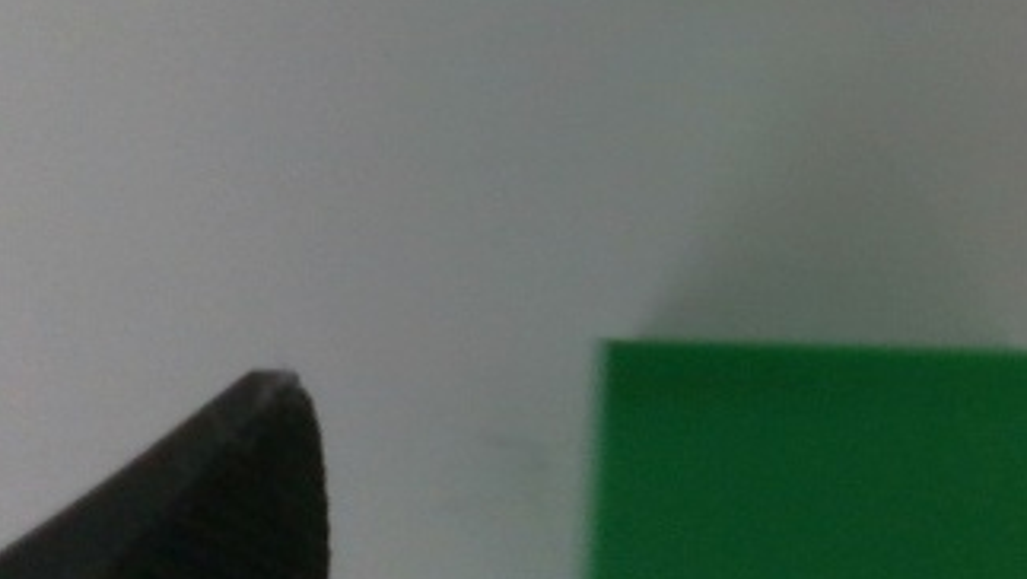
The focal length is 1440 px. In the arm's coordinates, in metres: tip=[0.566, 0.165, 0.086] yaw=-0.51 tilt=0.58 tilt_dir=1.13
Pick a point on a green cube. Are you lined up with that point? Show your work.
Green cube: at (860, 501)
Where the gripper would land: (761, 464)
Gap right in the picture ≈ 0.010 m
Gap up in the picture ≈ -0.004 m
Picture right, in the arm's axes = (cos(yaw), sin(yaw)) = (cos(-0.51), sin(-0.51)) = (0.873, -0.488)
Picture up, in the arm's axes = (-sin(yaw), cos(yaw)) = (0.488, 0.873)
Move = gap right * picture right + gap up * picture up = 0.010 * (0.873, -0.488) + (-0.004) * (0.488, 0.873) = (0.007, -0.008) m
New position = tip + move = (0.566, 0.165) + (0.007, -0.008) = (0.573, 0.157) m
Distance to move = sqrt(0.007^2 + (-0.008)^2) = 0.011 m
Lined up (within 0.02 m)? 0.011 < 0.02, so yes
